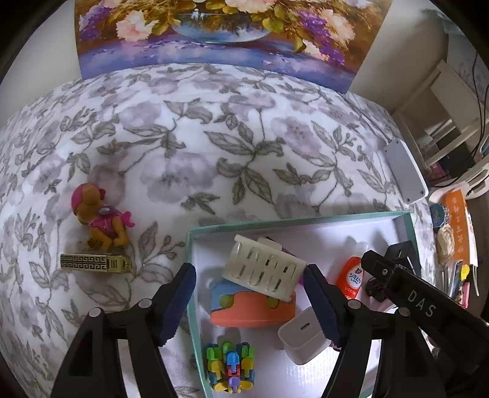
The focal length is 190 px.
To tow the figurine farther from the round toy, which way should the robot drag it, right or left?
left
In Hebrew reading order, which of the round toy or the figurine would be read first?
the round toy
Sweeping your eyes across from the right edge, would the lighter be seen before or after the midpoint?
after
